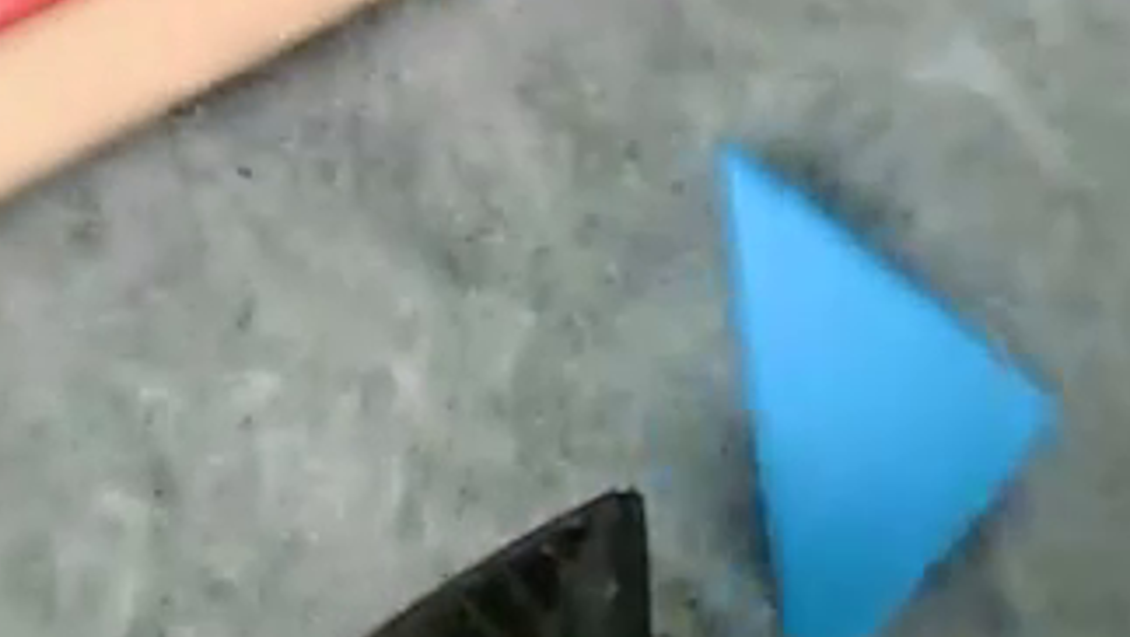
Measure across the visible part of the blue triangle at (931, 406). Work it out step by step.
True size ≈ 2.5 cm
Endpoints: (755, 430), (1043, 392)
Size in pixels = sqrt((1043 - 755)^2 + (430 - 392)^2) = 290 px
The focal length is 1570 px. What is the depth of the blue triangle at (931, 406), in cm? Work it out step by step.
Depth = focal length * true size / size in pixels = 1570 * 2.5 / 290 = 13.5 cm
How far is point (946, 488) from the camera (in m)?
0.133
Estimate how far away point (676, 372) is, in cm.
13.7
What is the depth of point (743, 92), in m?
0.135
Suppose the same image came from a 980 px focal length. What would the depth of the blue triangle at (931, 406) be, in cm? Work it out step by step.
Depth = focal length * true size / size in pixels = 980 * 2.5 / 290 = 8.4 cm
